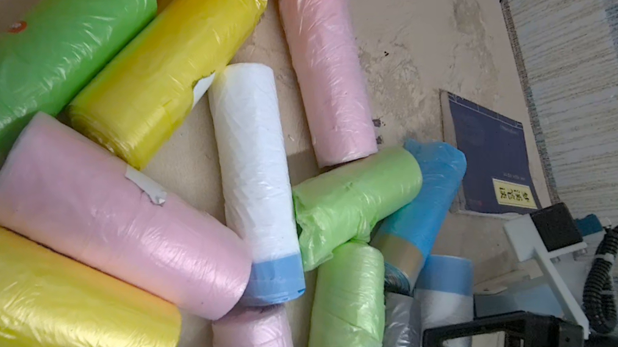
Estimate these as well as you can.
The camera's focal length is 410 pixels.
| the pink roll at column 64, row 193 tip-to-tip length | 0.126 m |
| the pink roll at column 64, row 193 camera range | 0.181 m |
